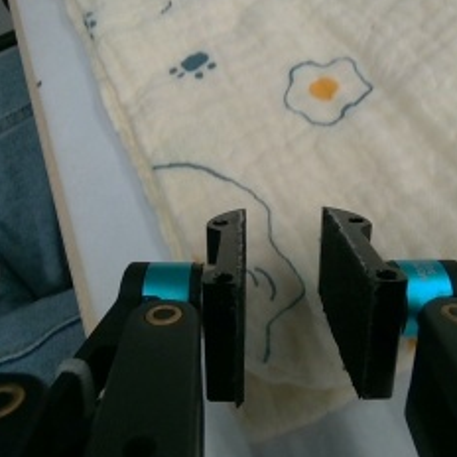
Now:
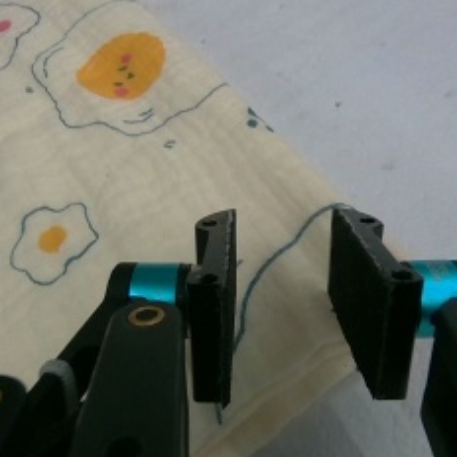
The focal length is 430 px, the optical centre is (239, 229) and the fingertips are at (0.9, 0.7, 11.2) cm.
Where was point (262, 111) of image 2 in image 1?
out of view
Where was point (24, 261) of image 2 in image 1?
[298, 104]
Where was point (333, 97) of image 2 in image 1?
out of view
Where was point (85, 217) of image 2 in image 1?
[355, 71]
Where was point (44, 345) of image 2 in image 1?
[335, 174]
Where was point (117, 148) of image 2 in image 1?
[378, 0]
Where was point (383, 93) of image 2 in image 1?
out of view
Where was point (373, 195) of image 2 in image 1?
out of view
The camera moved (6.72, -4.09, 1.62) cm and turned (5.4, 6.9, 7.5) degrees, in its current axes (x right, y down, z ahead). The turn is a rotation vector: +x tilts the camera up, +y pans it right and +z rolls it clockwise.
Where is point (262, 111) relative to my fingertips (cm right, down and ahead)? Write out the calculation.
Same point in image 1: out of view, so can't triangulate
Depth ≈ 15.5 cm
Right of the camera = (x − centre x) × depth ÷ focal length = (262 − 239) × 15.5 ÷ 430 = 0.8 cm
Down from the camera = (y − centre y) × depth ÷ focal length = (111 − 229) × 15.5 ÷ 430 = -4.3 cm
Offset = (right, down, depth) − fingertips = (0.8, -4.3, 15.5) − (0.9, 0.7, 11.2) = (-0.1, -5.0, 4.3) cm
Between the fingers? no
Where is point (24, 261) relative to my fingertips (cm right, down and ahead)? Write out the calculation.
Same point in image 1: (298, 104)
Lens distortion: small
Corrected for the turn = (298, 104) rotated by (-5.4, -6.9, -7.5) degrees = (232, 144)
Shift in x = 232 − 24 = 208 px
Pixels from centre = 232 − 239 = -7 px
Depth = (focal length × move right − pixels from centre × move ahead) ÷ shift = (430 × 6.72 − (-7) × 1.62) ÷ 208 = (2889.6 − (-11.34)) ÷ 208 = 2900.94 ÷ 208 = 13.9 cm
Right of the camera = (x − centre x) × depth ÷ focal length = (24 − 239) × 13.9 ÷ 430 = -7.0 cm
Down from the camera = (y − centre y) × depth ÷ focal length = (261 − 229) × 13.9 ÷ 430 = 1.0 cm
Offset = (right, down, depth) − fingertips = (-7.0, 1.0, 13.9) − (0.9, 0.7, 11.2) = (-7.9, 0.3, 2.7) cm
Between the fingers? no
